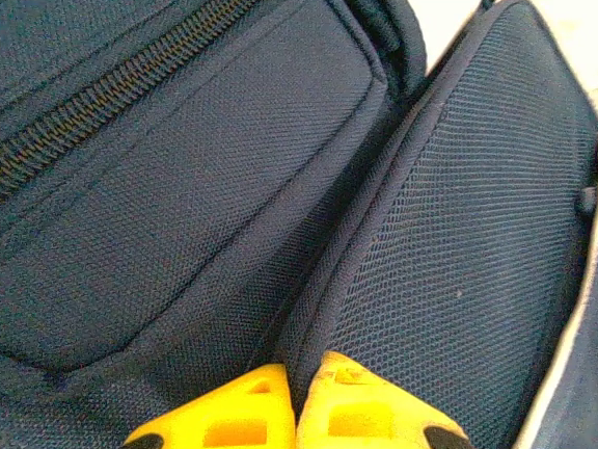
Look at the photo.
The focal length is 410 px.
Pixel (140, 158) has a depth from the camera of 4.0 inches.
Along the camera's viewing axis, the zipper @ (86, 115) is 3.9 inches out.
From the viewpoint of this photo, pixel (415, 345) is 4.4 inches away.
